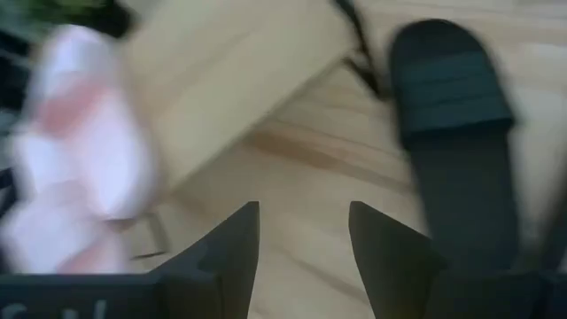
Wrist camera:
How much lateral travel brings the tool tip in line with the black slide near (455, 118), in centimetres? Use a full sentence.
For the fingers to line up with the black slide near (455, 118), the hand should shift 15.2 cm to the right.
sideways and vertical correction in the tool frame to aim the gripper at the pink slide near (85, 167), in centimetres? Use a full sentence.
The in-plane displacement from the gripper axis to the pink slide near (85, 167) amounts to 21.3 cm to the left and 5.4 cm down.
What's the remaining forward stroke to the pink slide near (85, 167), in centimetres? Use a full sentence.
Ignoring sideways offset, the pink slide near (85, 167) is ahead of the fingertips along the gripper's pointing direction by 17.8 cm.
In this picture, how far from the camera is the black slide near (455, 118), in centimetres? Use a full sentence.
From the viewpoint of this photo, the black slide near (455, 118) is 26.5 cm away.
